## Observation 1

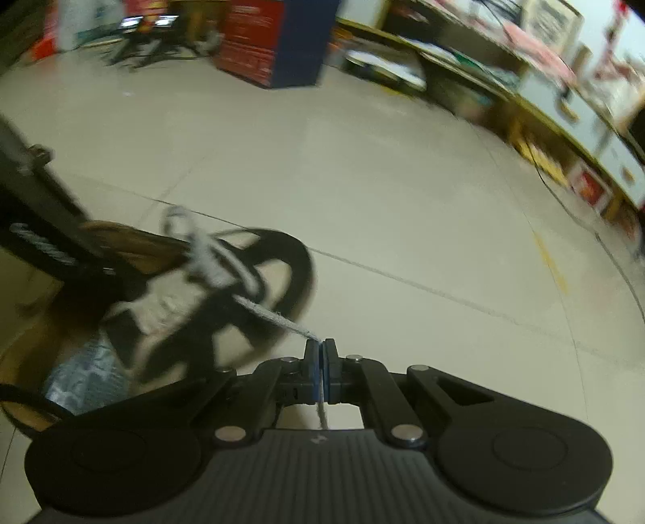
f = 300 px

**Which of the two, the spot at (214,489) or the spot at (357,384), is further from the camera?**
The spot at (357,384).

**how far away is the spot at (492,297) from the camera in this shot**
Roughly 328 millimetres.

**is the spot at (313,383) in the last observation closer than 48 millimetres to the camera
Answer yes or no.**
No.

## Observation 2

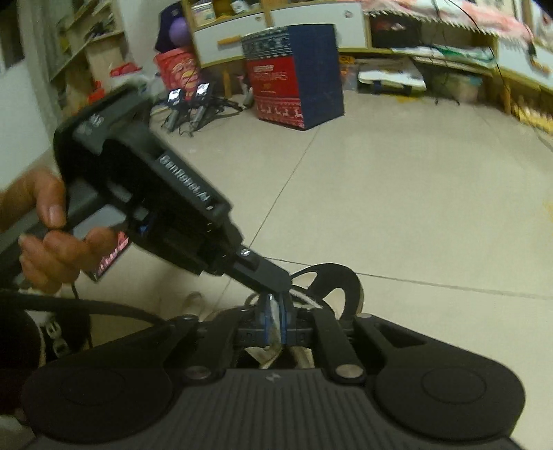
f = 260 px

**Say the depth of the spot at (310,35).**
Roughly 513 millimetres.

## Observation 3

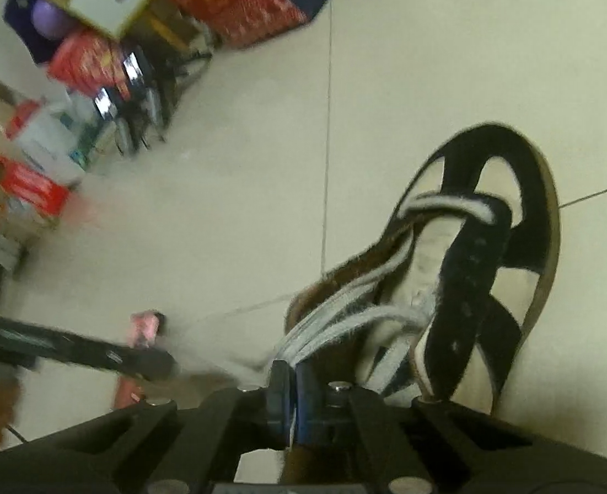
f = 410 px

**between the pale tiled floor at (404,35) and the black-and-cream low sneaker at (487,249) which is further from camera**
The pale tiled floor.

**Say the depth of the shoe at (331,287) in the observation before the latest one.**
Roughly 267 millimetres.

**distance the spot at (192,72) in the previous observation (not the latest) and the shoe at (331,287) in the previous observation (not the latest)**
Roughly 1342 millimetres.

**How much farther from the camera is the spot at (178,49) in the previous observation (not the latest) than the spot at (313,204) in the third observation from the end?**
686 millimetres.

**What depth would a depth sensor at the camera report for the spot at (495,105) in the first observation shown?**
Roughly 944 millimetres.

